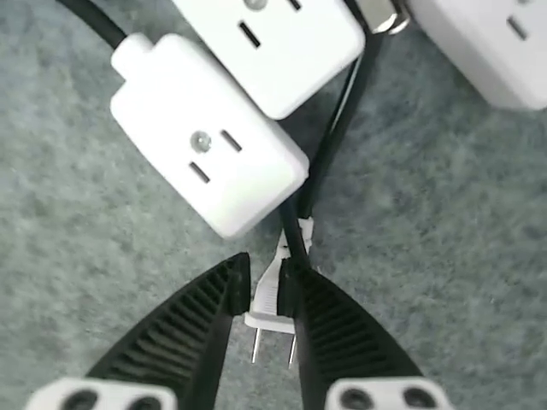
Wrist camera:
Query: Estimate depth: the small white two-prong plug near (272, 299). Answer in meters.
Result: 0.137
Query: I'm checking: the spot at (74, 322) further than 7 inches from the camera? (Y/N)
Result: N
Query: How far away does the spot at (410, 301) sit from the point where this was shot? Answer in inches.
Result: 5.5
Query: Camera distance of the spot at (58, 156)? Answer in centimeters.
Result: 12.3
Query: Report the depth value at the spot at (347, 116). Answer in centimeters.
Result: 11.9
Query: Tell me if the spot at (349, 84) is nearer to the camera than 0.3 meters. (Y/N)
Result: Y
